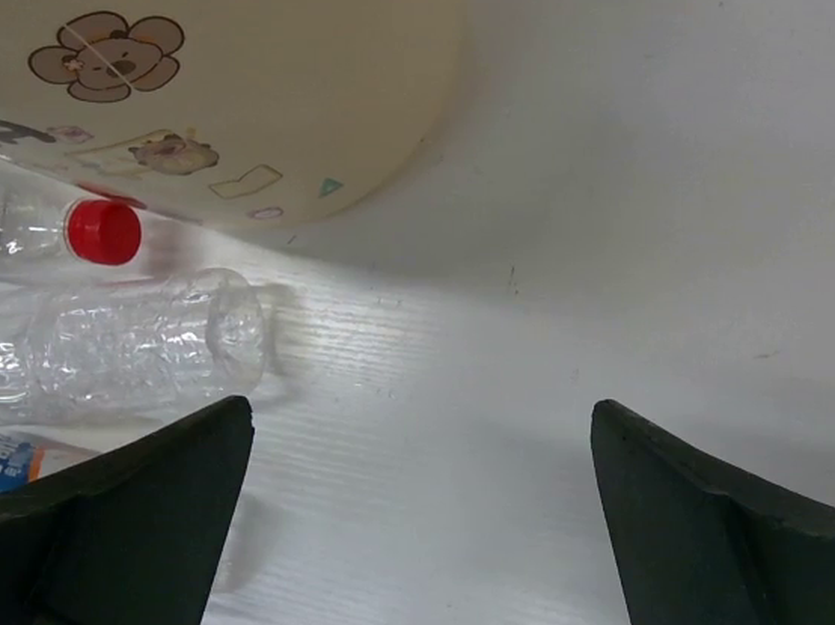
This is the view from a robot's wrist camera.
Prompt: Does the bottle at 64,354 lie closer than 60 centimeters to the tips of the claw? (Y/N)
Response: Y

